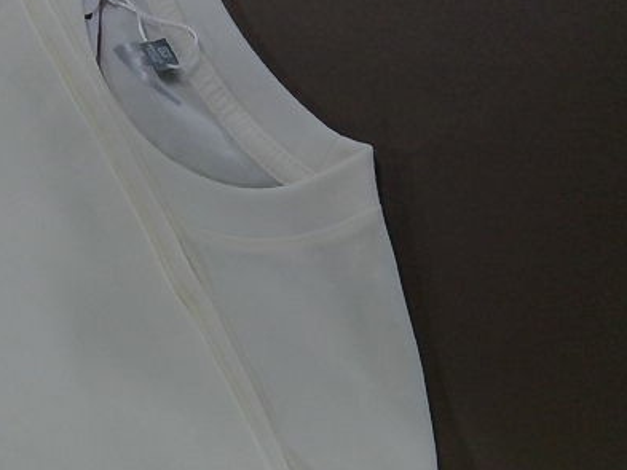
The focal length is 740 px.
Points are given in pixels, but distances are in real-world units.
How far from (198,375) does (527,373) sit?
4.81 inches

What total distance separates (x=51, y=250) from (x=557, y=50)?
21.2 centimetres

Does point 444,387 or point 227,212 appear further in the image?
point 227,212

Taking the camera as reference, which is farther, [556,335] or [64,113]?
[64,113]

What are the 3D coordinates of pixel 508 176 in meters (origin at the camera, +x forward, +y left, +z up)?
(0.256, -0.066, 0.020)

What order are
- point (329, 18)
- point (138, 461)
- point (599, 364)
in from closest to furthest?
point (599, 364) < point (329, 18) < point (138, 461)

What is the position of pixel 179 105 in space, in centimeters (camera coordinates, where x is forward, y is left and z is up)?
(28.9, 5.3, 5.1)

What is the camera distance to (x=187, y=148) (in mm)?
288

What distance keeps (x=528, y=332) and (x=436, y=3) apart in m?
0.119

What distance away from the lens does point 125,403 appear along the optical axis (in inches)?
11.67

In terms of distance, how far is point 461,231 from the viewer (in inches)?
10.25

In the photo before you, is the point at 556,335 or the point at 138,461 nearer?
the point at 556,335

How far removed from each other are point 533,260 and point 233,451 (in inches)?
5.22

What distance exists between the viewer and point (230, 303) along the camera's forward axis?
0.930ft

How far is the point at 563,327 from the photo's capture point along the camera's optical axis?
0.251m

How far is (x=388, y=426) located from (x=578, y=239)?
0.303ft

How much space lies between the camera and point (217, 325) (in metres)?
0.285

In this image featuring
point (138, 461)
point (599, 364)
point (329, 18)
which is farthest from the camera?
point (138, 461)

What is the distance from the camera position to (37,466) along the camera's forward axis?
1.014 ft

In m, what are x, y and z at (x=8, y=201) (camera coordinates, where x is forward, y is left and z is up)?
(0.313, 0.132, 0.014)

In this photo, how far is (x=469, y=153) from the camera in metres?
0.260

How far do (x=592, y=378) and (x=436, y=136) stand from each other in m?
0.097

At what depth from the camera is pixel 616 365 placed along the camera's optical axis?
246 millimetres
